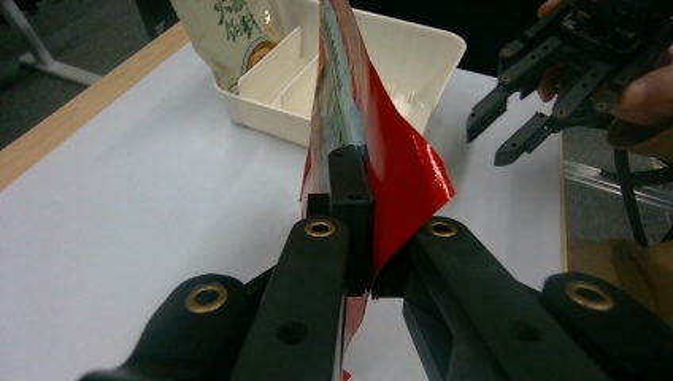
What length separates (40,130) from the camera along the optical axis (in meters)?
0.402

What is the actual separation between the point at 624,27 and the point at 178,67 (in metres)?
0.465

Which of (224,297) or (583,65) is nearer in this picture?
(224,297)

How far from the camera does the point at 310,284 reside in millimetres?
63

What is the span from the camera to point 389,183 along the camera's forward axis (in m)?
0.084

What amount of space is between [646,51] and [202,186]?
358 mm

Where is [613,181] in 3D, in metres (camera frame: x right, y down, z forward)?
(1.038, -0.034, 1.280)

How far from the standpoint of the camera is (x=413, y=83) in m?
0.401

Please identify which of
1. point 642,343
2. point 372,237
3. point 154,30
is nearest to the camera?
point 642,343

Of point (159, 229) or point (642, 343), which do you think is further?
point (159, 229)

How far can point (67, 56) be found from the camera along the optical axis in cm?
158.1

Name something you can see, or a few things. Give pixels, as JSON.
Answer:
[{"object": "packet", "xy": [397, 159]}]

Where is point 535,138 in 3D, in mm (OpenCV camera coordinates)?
(131, -34, 226)

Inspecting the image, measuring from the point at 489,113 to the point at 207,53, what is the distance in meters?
0.259

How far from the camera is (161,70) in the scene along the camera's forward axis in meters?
0.451

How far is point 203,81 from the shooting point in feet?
1.441

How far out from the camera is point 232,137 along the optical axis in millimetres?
379

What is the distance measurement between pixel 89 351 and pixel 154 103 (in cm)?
27.8
